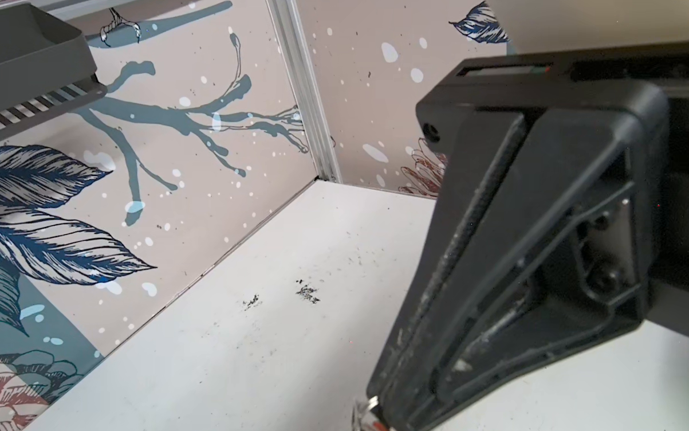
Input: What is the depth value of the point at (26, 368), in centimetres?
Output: 54.8
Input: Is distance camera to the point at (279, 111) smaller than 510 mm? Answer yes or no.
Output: no
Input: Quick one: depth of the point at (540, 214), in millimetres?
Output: 83
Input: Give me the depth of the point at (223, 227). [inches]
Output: 30.4
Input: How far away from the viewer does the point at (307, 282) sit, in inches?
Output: 24.3
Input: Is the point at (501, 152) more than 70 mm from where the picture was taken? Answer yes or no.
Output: yes
